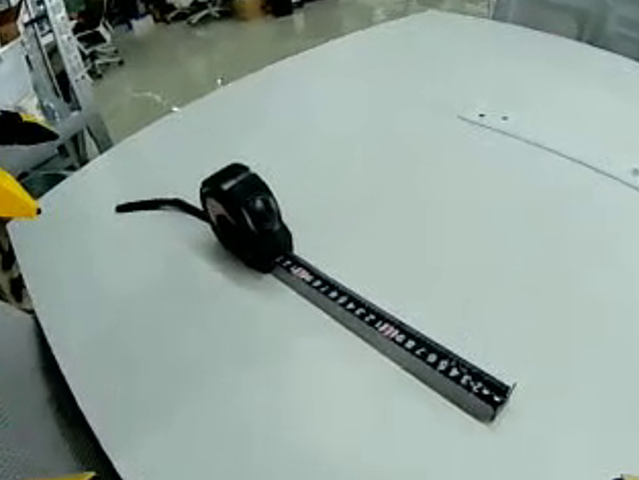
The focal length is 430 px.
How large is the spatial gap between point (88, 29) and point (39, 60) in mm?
3574

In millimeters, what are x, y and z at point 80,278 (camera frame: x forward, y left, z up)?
(436, 270, -38)

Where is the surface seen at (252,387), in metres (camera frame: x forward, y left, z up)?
(0.309, 0.051, -0.109)

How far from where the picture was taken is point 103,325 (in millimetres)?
377

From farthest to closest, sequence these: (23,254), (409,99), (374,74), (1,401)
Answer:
(374,74) > (409,99) > (23,254) > (1,401)

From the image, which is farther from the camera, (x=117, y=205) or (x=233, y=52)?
(x=233, y=52)

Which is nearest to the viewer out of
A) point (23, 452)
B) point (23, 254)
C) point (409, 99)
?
point (23, 452)

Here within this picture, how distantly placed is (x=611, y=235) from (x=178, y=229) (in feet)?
1.52

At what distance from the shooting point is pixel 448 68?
73.0 cm

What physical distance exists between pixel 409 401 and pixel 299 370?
8.6cm

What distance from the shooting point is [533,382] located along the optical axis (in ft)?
0.90

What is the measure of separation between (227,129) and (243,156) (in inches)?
3.92

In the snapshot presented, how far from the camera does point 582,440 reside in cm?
23.3

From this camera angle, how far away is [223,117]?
2.220 ft

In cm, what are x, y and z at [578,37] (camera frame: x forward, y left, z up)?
(90.9, -66.9, 55.6)

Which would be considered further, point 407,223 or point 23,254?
point 23,254

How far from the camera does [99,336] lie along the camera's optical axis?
1.209ft

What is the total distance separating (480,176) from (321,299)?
0.806 ft

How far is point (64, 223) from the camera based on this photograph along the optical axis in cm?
53.0

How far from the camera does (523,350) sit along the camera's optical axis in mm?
296

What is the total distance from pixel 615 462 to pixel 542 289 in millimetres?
163

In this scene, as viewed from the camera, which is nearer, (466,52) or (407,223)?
(407,223)

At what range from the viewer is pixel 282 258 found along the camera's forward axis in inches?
15.45
